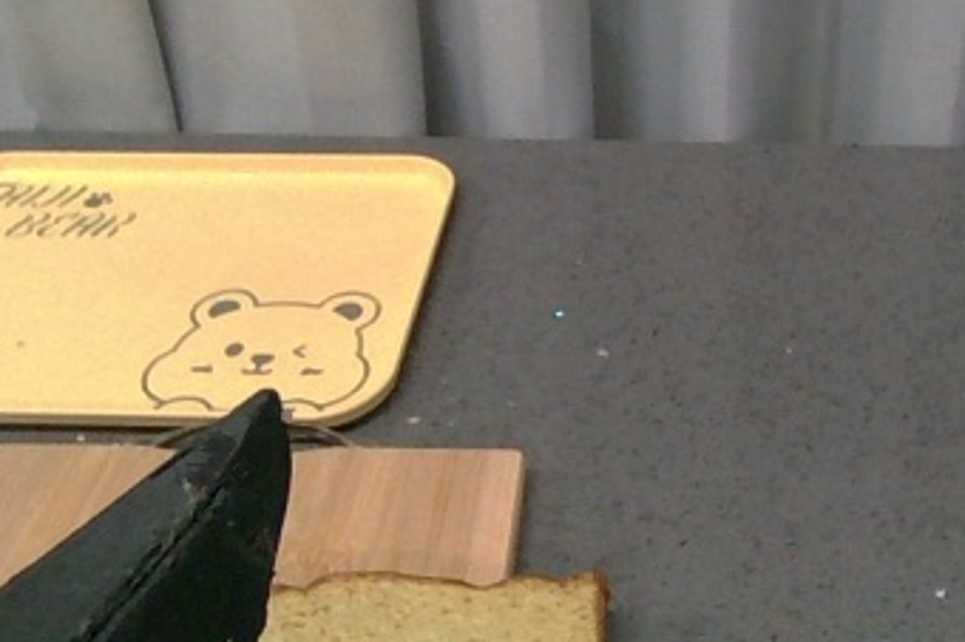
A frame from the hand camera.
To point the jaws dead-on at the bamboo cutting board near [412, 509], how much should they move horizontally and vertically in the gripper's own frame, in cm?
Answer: 9.7 left and 26.8 down
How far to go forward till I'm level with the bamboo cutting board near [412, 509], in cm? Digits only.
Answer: 24.0
